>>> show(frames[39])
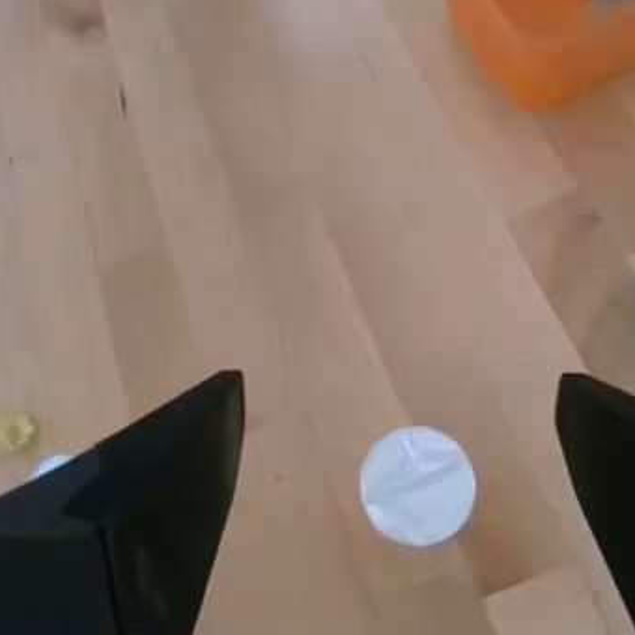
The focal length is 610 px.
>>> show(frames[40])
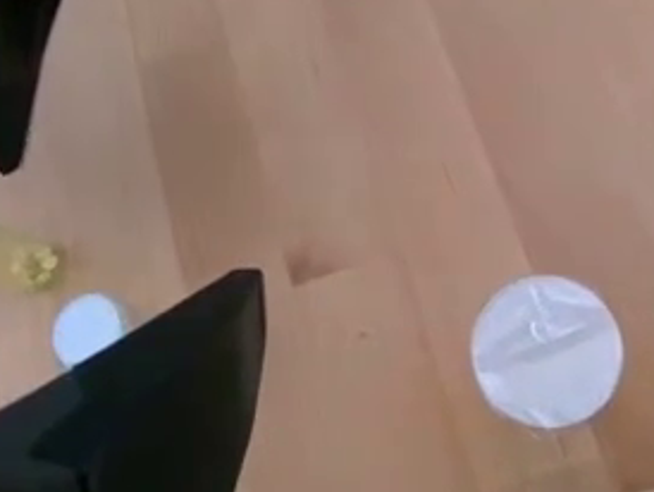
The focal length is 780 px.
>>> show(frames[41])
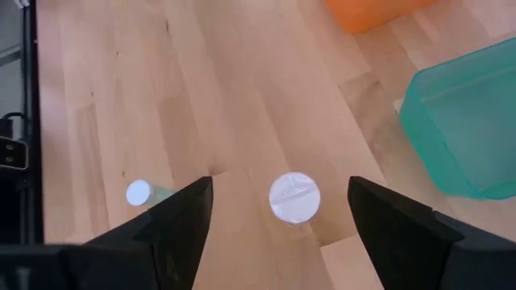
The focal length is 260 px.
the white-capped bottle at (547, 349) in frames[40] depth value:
23.4 cm
